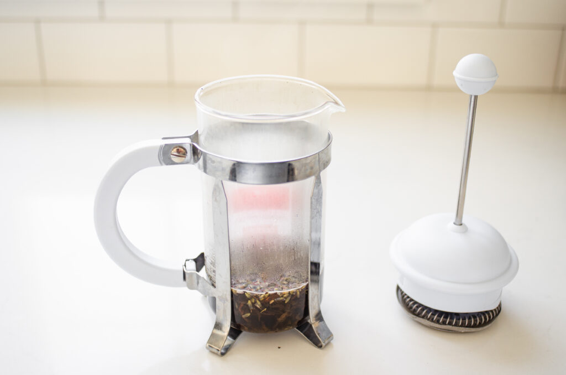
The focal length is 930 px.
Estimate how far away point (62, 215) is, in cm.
69.9
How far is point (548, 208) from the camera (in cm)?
71.3
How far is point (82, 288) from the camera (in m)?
0.609
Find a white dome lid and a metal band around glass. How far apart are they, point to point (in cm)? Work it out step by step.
White dome lid: pixel (454, 255), depth ~ 55.4 cm
Metal band around glass: pixel (244, 166), depth ~ 50.6 cm
Difference in the image plane ~ 13.4 cm
Depth difference = 55.4 - 50.6 = 4.8 cm
Total distance = sqrt(difference in the image plane**2 + depth difference**2) = sqrt(13.4**2 + 4.8**2) = 14.2 cm
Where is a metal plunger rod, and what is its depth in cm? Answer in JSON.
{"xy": [466, 159], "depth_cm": 55.5}
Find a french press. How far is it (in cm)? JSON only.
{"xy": [244, 204], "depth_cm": 53.2}
